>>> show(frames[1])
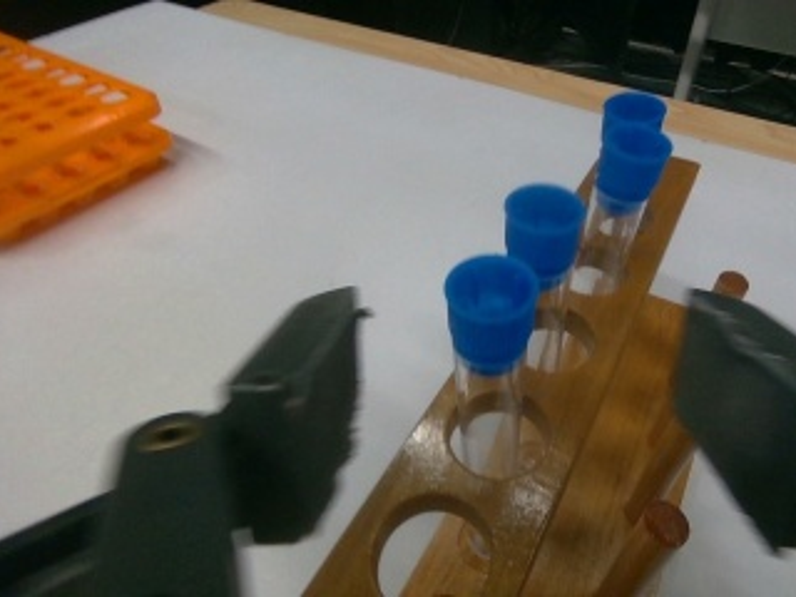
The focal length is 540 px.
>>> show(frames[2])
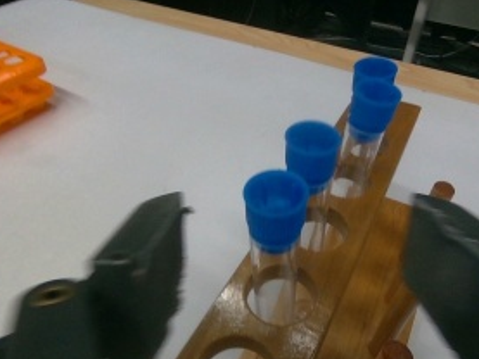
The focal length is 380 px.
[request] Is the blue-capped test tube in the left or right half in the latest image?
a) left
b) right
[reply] b) right
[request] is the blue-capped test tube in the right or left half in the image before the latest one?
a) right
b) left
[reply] a) right
